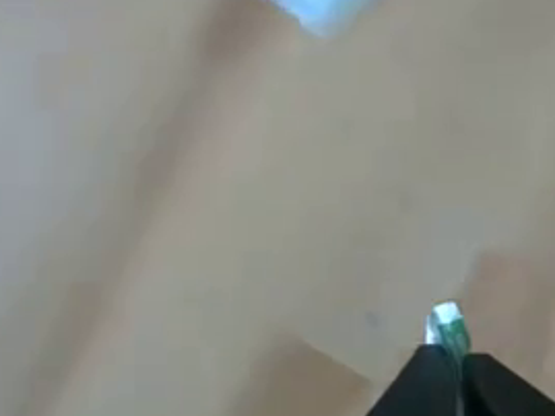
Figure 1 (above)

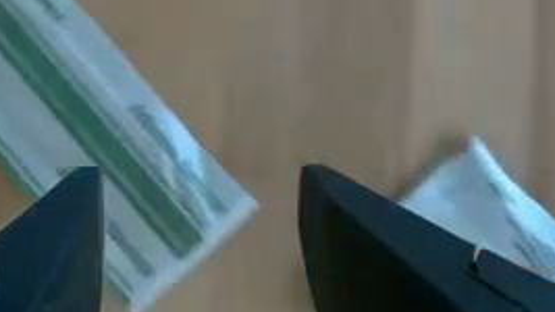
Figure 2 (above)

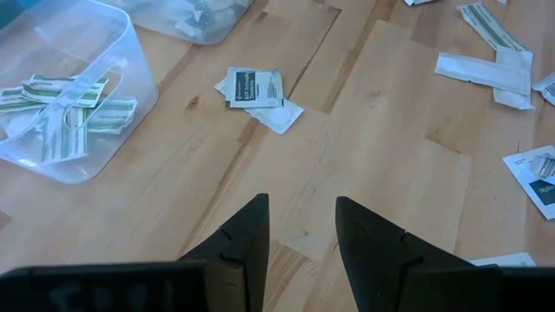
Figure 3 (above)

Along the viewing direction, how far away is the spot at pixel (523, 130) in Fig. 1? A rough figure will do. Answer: It's roughly 0.19 m from the lens.
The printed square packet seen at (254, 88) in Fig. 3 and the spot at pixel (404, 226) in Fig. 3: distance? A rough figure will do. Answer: It's about 0.18 m.
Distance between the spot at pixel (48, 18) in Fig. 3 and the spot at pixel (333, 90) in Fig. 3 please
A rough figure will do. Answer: approx 0.36 m
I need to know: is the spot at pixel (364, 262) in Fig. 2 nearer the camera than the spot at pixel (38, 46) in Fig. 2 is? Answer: Yes.
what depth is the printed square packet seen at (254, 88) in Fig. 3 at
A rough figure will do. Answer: Looks like 0.28 m.
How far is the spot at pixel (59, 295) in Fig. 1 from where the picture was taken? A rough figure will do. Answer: Looks like 0.21 m.
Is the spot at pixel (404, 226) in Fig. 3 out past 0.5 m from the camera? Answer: No.
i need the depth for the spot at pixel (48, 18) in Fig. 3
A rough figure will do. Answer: Its depth is about 0.34 m.
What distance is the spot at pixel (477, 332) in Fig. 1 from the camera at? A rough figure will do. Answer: The depth is 0.18 m.
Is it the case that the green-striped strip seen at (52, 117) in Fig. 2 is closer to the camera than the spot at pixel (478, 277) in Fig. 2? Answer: No.
